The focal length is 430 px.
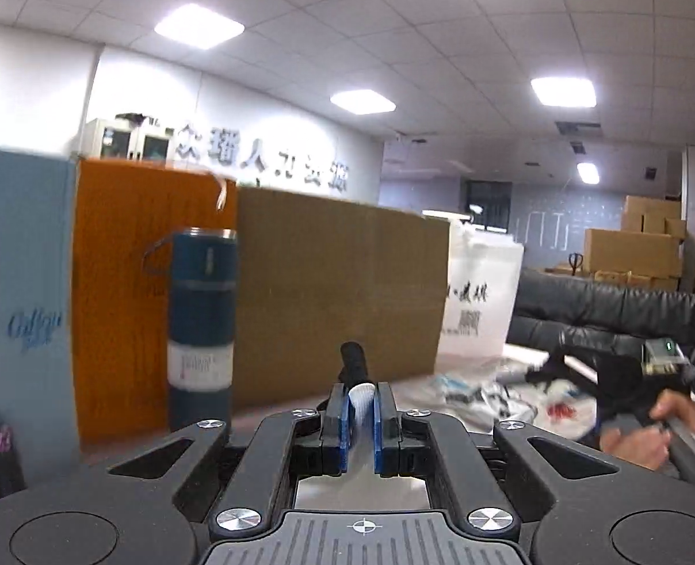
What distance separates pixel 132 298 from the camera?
15.38 inches

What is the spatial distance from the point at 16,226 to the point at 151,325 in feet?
0.603

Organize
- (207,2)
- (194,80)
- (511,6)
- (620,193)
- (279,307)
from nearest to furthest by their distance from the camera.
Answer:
(279,307) < (511,6) < (207,2) < (194,80) < (620,193)

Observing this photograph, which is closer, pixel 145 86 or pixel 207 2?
pixel 207 2

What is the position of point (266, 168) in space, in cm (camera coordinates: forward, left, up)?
(487.8, 95.7, 133.4)

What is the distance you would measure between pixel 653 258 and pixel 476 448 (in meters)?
2.133

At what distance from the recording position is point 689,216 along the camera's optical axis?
3.503 meters

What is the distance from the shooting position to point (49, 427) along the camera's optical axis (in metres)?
0.287

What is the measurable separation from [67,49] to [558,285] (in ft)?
13.838

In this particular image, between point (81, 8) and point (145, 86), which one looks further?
point (145, 86)

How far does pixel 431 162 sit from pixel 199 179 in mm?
5828

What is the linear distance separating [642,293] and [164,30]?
3876mm

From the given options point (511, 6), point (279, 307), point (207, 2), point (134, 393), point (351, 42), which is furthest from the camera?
point (351, 42)

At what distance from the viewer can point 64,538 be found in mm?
48

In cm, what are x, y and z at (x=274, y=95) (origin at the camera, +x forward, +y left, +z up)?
(470.3, 87.8, 221.4)

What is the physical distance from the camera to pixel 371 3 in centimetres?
255.4

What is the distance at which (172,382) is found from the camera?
0.372 metres

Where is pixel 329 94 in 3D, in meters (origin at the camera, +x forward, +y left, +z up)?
(4.559, 0.215, 2.134)

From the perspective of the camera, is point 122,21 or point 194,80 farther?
point 194,80

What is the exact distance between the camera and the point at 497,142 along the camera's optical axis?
5.354m

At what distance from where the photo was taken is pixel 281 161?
16.365ft

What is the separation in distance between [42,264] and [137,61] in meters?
4.177

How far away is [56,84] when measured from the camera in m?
2.850
